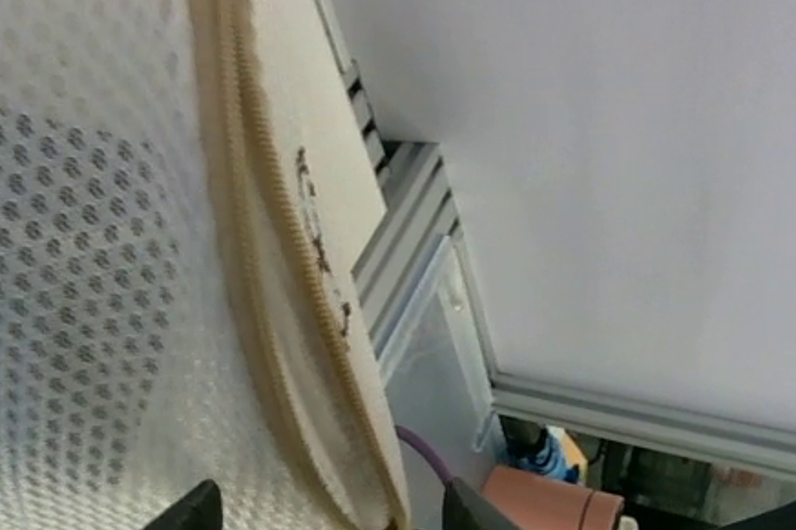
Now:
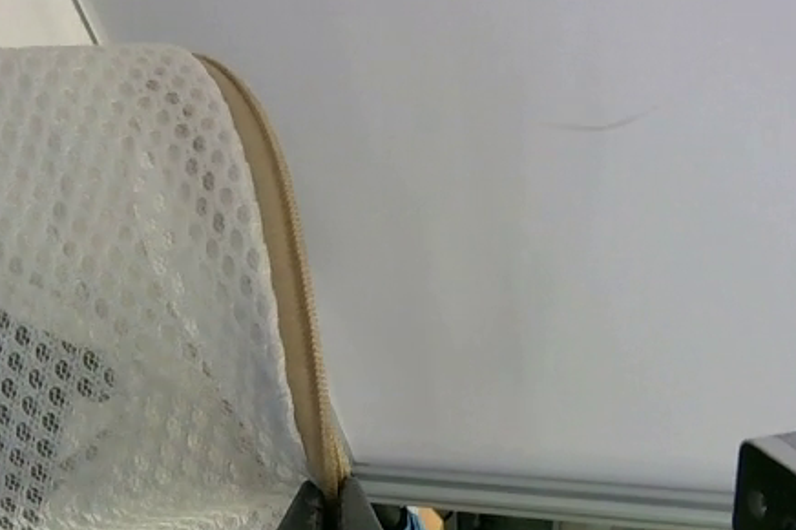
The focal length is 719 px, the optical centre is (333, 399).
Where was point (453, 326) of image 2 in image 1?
[629, 220]
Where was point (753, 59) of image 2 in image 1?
out of view
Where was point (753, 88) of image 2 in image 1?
out of view
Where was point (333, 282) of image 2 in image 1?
[496, 157]
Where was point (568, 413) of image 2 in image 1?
[753, 341]
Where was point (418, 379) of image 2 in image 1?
[579, 282]
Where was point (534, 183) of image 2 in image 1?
[762, 36]
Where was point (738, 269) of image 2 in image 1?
out of view
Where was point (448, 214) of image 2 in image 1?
[643, 77]
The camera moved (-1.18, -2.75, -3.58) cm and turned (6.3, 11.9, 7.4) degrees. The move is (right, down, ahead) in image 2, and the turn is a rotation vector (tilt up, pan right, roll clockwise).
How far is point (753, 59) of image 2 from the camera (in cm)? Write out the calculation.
Match in image 1: out of view, so can't triangulate
Depth ≈ 35.9 cm
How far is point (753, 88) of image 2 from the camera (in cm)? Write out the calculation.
Match in image 1: out of view, so can't triangulate
Depth ≈ 37.0 cm
